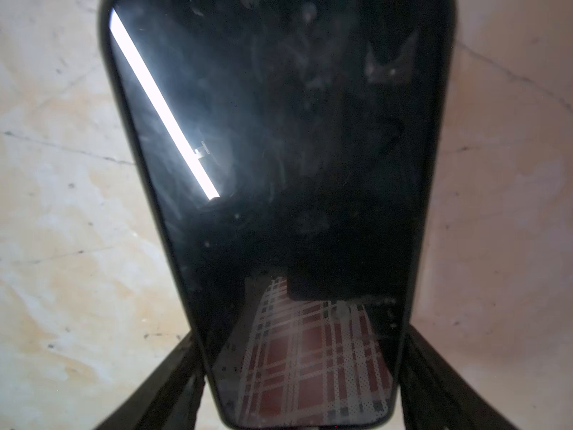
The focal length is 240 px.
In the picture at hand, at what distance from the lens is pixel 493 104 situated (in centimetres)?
6.2

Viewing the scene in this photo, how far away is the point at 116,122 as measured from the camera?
6.9 cm

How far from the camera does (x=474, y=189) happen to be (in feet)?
0.23

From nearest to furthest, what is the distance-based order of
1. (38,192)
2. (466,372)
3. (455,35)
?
(455,35) → (38,192) → (466,372)

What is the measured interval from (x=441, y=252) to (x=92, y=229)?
4.61 inches

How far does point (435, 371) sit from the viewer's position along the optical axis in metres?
0.07

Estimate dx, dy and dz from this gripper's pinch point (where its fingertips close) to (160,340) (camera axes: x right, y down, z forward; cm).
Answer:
(-5.6, -0.1, 0.7)

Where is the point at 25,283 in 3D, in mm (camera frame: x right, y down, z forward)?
(-93, 23, 93)

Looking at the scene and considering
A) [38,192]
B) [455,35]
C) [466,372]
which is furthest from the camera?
[466,372]

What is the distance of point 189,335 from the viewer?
0.292ft

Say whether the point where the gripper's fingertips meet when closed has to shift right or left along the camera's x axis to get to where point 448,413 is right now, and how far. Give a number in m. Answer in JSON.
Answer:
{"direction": "right", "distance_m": 0.037}

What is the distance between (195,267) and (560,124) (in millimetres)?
114

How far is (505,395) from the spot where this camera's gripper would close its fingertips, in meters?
0.10

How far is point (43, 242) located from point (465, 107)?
0.14 metres

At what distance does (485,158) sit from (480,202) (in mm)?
13

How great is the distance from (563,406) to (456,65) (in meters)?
0.16

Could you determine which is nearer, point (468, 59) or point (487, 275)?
point (468, 59)

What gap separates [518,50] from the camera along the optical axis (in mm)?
57

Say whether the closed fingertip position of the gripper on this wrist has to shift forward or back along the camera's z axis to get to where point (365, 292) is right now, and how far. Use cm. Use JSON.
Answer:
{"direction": "back", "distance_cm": 1.7}

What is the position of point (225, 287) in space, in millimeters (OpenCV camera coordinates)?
(-19, 22, 80)

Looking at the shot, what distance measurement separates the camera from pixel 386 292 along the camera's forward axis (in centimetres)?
7.8

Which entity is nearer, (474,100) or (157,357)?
(474,100)

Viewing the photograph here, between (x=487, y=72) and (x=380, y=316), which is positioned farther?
(x=380, y=316)

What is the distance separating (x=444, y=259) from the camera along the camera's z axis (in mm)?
81

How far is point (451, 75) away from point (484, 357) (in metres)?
0.11

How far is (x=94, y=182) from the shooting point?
0.08m

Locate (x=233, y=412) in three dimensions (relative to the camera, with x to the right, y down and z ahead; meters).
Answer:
(-0.020, 0.071, 0.095)
